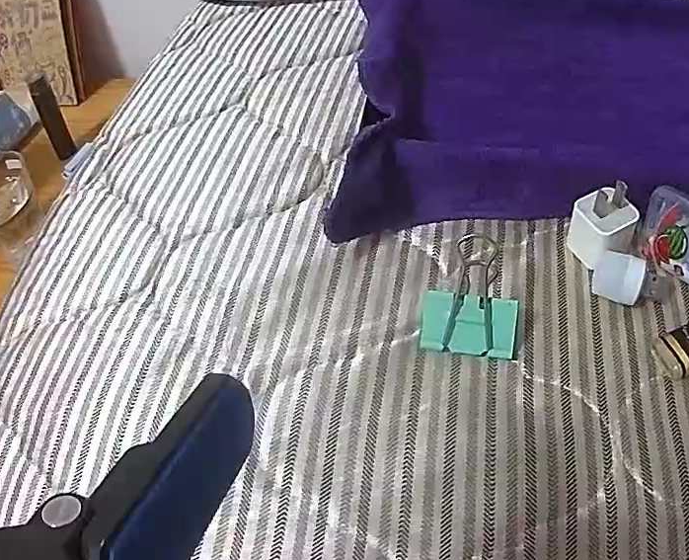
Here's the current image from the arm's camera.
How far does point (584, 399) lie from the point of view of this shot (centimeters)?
24.1

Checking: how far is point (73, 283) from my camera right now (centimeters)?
31.6

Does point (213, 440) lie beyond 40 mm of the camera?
Yes.

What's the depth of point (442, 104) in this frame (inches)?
14.4

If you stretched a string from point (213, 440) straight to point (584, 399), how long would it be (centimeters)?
18.8

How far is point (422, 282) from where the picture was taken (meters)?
0.291

